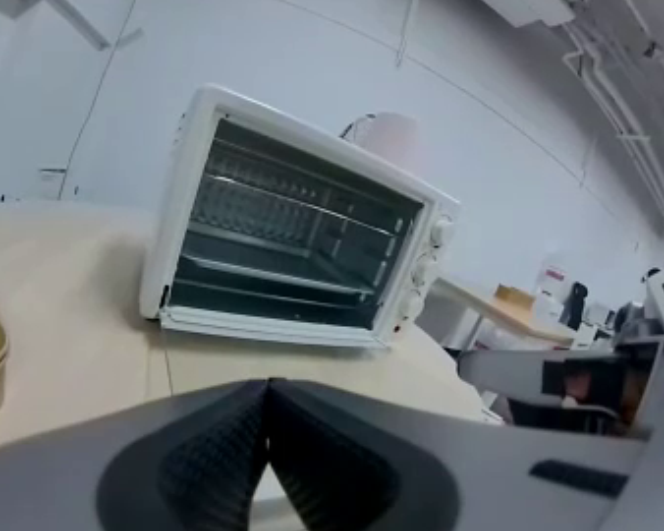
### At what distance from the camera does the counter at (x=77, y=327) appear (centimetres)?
About 22.7 centimetres.

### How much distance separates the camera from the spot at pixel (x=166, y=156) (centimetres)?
About 147.8 centimetres.

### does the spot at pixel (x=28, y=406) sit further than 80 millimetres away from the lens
Yes.

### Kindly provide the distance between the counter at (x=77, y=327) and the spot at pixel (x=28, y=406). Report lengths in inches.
About 4.5 inches.

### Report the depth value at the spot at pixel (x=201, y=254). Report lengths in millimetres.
About 314 millimetres.

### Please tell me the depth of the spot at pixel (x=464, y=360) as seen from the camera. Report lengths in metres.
About 0.191 metres.

